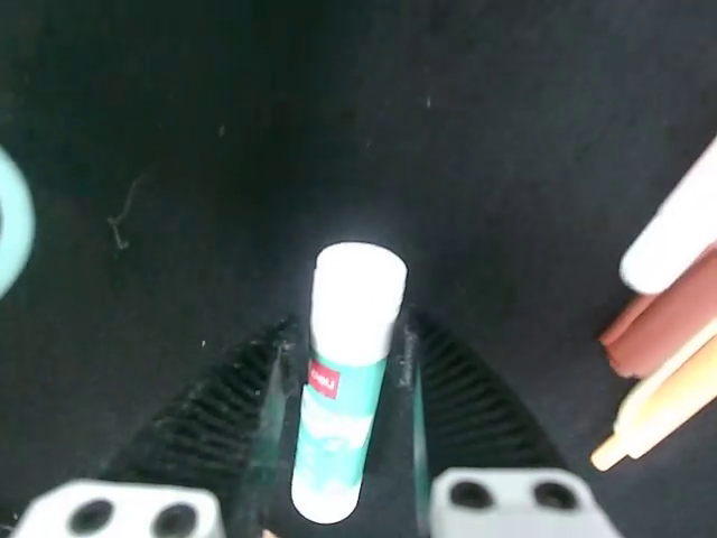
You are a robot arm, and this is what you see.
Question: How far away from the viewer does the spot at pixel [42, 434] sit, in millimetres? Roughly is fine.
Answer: The spot at pixel [42, 434] appears at a camera distance of 164 mm.

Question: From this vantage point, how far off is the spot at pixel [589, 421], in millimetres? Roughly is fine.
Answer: Seen from the camera, the spot at pixel [589, 421] lies at a depth of 149 mm.

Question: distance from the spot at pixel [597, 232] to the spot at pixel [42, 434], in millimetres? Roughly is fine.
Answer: The segment joining the spot at pixel [597, 232] and the spot at pixel [42, 434] has a length of 175 mm.

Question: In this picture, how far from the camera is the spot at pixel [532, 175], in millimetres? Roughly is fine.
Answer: The distance between the lens and the spot at pixel [532, 175] is 114 mm.

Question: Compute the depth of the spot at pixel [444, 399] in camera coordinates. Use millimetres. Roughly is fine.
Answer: The distance from the camera to the spot at pixel [444, 399] is 99 mm.

